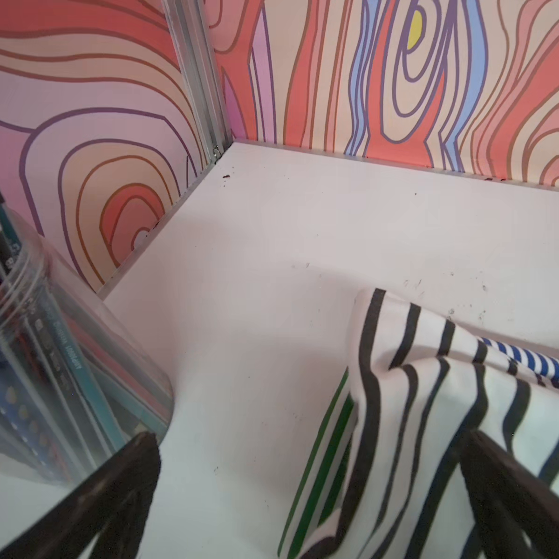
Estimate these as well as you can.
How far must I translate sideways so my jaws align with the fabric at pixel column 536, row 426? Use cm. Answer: Probably 8.5 centimeters right.
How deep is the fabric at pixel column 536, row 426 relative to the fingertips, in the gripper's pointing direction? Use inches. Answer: 0.7 inches.
